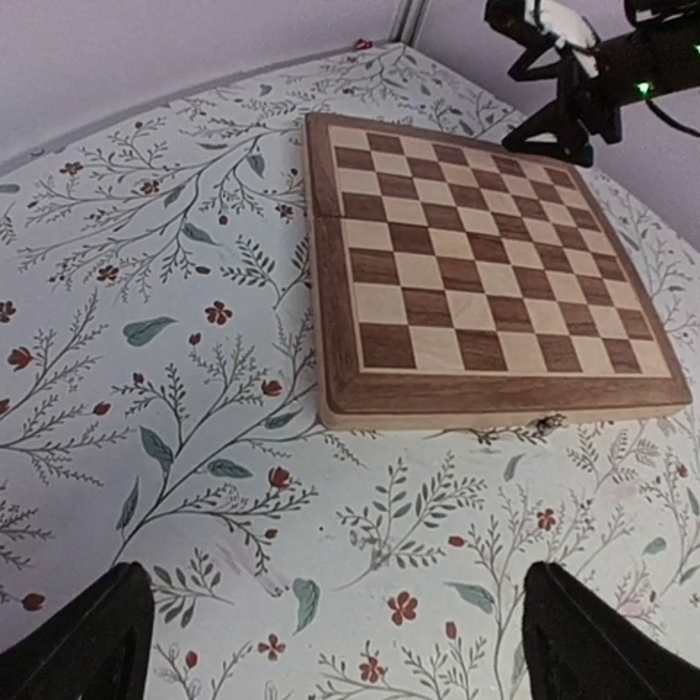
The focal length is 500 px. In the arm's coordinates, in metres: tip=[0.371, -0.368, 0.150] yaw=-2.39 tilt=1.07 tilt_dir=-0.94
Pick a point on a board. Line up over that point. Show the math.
Board: at (480, 298)
Going straight down, the gripper lands at: (273, 622)
Gap right in the picture ≈ 0.121 m
Gap up in the picture ≈ 0.195 m
Picture right, in the arm's axes = (cos(yaw), sin(yaw)) = (cos(-2.39), sin(-2.39)) = (-0.731, -0.683)
Picture up, in the arm's axes = (-sin(yaw), cos(yaw)) = (0.683, -0.731)
Move = gap right × picture right + gap up × picture up = 0.121 × (-0.731, -0.683) + 0.195 × (0.683, -0.731) = (0.045, -0.225) m
Goal = tip + move = (0.371, -0.368) + (0.045, -0.225) = (0.416, -0.593) m
Length of the move = √(0.045² + (-0.225)²) = 0.229 m
Already lined up (within 0.02 m)? 0.229 ≥ 0.02, so no
